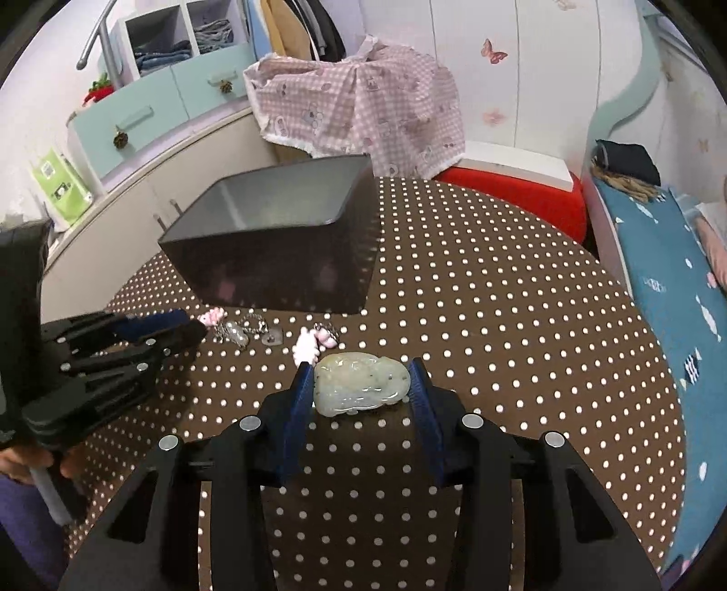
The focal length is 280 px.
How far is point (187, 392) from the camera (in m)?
0.157
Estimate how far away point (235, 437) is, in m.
0.069
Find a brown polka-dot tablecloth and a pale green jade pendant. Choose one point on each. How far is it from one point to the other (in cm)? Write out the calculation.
Brown polka-dot tablecloth: pixel (500, 296), depth ≈ 16.5 cm
Pale green jade pendant: pixel (361, 383), depth ≈ 11.6 cm
Gap in the image plane ≈ 9.9 cm
Depth gap = 16.5 - 11.6 = 4.9 cm
Distance = √(gap in the image plane² + depth gap²) = √(9.9² + 4.9²) = 11.0 cm
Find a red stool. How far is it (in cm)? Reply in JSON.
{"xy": [514, 195], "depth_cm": 98.8}
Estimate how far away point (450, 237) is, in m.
0.210
